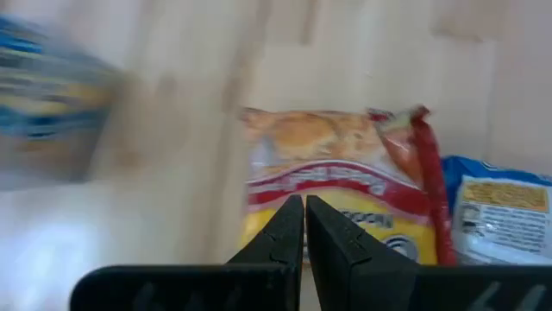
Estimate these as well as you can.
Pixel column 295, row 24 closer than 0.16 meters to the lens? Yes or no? no
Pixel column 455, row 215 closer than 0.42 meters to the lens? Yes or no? yes
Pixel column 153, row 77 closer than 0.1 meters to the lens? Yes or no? no
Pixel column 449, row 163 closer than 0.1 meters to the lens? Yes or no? no
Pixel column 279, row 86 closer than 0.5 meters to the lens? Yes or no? yes
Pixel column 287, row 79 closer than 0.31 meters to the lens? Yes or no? yes
